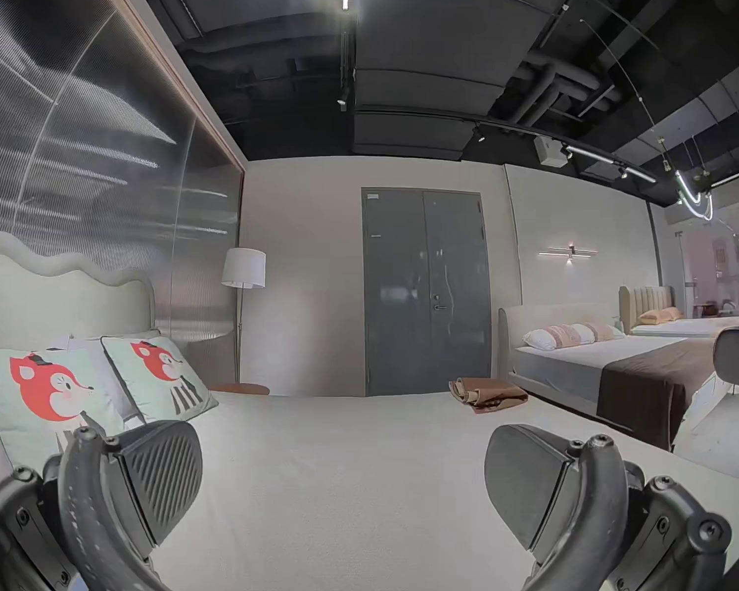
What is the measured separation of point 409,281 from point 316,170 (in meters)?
1.643

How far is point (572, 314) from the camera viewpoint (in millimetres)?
2890

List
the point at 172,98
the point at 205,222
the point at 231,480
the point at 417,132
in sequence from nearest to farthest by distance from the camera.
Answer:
the point at 231,480 < the point at 172,98 < the point at 205,222 < the point at 417,132

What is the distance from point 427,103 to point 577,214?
269.5 centimetres

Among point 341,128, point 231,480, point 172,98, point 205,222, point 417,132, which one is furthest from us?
point 341,128

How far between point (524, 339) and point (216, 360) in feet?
10.144

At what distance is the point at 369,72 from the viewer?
1781 mm

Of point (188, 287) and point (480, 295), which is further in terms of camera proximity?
point (480, 295)

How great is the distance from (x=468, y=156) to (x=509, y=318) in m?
2.073

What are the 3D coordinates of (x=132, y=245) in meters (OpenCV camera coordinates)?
(-1.296, -0.281, 1.168)

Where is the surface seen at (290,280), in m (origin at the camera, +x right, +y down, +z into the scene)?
(-0.821, -0.155, 2.856)

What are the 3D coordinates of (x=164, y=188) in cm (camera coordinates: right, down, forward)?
(-134.5, -72.1, 145.0)

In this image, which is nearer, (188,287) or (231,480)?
(231,480)

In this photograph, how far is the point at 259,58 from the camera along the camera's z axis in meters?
2.148

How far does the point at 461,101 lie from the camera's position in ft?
6.873

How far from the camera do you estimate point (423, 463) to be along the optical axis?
65.8 centimetres

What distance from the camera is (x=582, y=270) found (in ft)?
10.377

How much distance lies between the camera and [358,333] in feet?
9.441

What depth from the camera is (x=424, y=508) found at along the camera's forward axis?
462 mm

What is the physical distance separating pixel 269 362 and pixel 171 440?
2916 millimetres

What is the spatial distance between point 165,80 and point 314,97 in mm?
2171

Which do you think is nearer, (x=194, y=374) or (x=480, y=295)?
(x=194, y=374)

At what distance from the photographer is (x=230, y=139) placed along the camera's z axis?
7.603 ft
